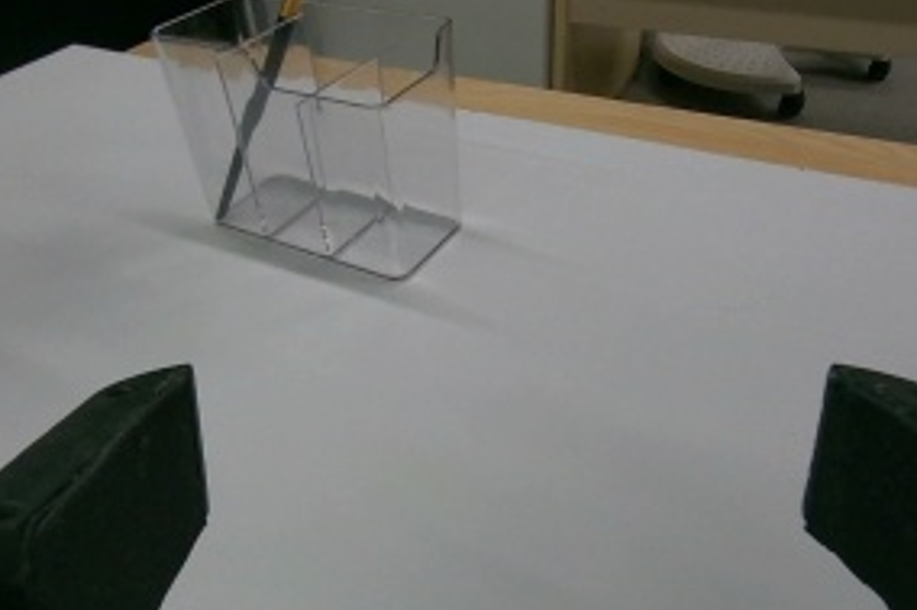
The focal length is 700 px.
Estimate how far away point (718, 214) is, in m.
0.350
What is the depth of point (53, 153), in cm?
45.7
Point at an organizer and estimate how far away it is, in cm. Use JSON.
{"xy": [363, 143], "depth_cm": 28.2}
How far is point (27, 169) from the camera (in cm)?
44.4
